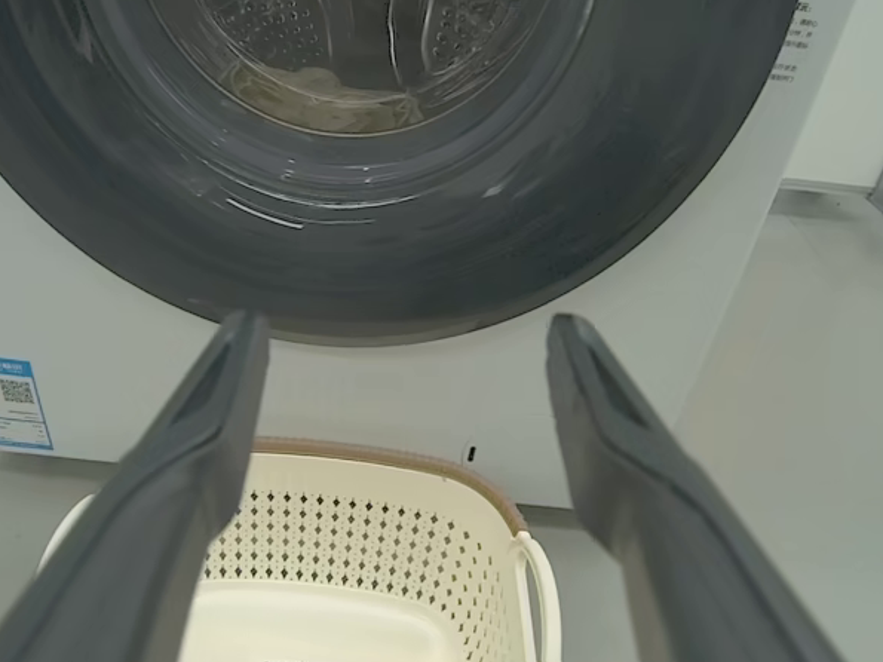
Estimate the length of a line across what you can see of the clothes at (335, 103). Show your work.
Physical span ≈ 13.5 cm
Edges: (221, 78), (417, 121)
Span in pixels = √((417 − 221)² + (121 − 78)²) = 201 px
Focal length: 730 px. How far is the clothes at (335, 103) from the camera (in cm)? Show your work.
Depth = focal length × physical span ÷ span in pixels = 730 × 13.5 ÷ 201 = 49.0 cm
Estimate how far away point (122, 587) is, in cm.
6.5
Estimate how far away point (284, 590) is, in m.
0.57
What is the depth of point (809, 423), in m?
0.82
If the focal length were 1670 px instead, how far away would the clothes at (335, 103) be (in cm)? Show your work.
Depth = focal length × physical span ÷ span in pixels = 1670 × 13.5 ÷ 201 = 112.2 cm
